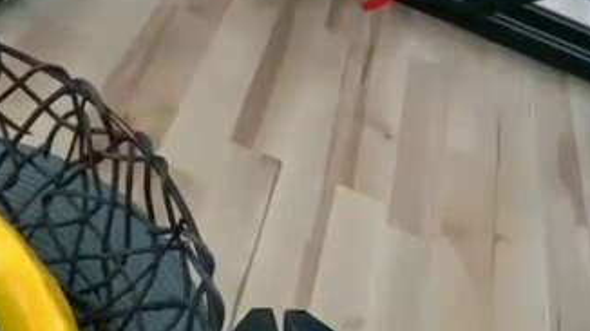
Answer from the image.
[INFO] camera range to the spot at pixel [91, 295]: 30.1 centimetres
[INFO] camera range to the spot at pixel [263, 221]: 40.7 centimetres
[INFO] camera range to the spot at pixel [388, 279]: 41.3 centimetres
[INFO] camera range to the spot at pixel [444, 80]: 58.9 centimetres
